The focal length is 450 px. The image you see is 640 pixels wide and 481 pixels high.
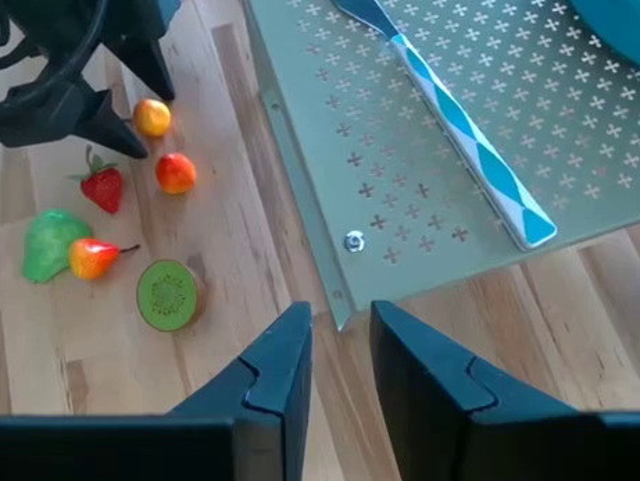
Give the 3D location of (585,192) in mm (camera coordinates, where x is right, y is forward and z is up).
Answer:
(117, 201, 21)

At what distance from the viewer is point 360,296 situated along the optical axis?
7.42 inches

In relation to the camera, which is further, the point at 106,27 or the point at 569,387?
the point at 569,387

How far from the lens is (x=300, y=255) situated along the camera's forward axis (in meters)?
0.35

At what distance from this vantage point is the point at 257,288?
1.125 ft

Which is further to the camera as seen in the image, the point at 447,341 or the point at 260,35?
the point at 260,35

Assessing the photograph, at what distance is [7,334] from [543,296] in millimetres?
410

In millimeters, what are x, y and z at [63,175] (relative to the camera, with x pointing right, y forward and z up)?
(-217, 369, 55)

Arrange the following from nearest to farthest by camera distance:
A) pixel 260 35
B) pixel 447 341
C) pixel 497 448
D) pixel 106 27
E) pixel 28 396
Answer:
pixel 497 448, pixel 447 341, pixel 260 35, pixel 106 27, pixel 28 396

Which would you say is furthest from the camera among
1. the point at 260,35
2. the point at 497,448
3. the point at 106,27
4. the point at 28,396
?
the point at 28,396

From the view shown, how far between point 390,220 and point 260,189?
0.619 feet

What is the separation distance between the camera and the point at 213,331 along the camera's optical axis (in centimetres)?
33.4

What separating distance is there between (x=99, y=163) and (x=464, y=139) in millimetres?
294

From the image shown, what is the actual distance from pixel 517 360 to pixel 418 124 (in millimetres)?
210

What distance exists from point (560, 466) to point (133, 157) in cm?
37.1

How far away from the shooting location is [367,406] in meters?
0.32

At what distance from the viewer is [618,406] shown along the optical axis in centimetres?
32.3

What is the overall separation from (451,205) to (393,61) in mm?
78

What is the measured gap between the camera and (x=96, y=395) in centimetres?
32.1

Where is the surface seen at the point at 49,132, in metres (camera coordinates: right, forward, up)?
(-0.165, 0.266, 0.066)

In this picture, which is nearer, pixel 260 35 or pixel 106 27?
pixel 260 35

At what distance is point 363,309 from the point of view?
0.614 feet

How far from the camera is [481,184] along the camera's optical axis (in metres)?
0.20
